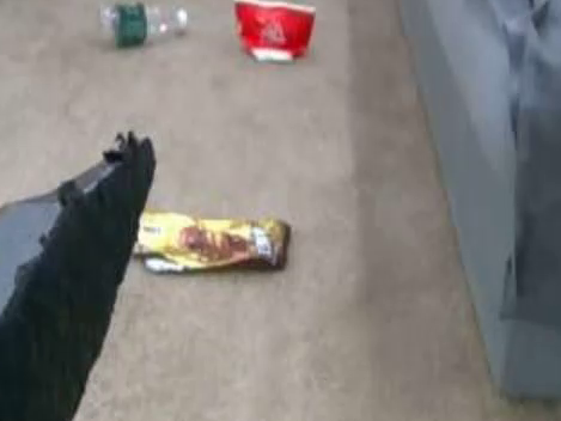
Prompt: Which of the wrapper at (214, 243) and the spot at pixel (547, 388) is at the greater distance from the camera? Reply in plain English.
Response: Of the wrapper at (214, 243) and the spot at pixel (547, 388), the more remote from the camera is the wrapper at (214, 243).

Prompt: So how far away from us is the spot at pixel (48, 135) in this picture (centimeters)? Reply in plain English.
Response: Along the camera's viewing axis, the spot at pixel (48, 135) is 94.7 centimeters out.

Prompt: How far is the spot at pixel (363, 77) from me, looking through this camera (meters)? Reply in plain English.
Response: In this image, the depth of the spot at pixel (363, 77) is roughly 1.135 meters.

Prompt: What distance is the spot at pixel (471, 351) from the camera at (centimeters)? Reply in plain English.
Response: The camera is separated from the spot at pixel (471, 351) by 63.9 centimeters.

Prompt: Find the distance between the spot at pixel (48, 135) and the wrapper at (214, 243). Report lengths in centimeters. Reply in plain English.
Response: The real-world distance between the spot at pixel (48, 135) and the wrapper at (214, 243) is approximately 36.5 centimeters.

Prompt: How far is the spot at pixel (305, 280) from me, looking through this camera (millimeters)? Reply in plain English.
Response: Looking through the camera, the spot at pixel (305, 280) is about 719 millimeters away.

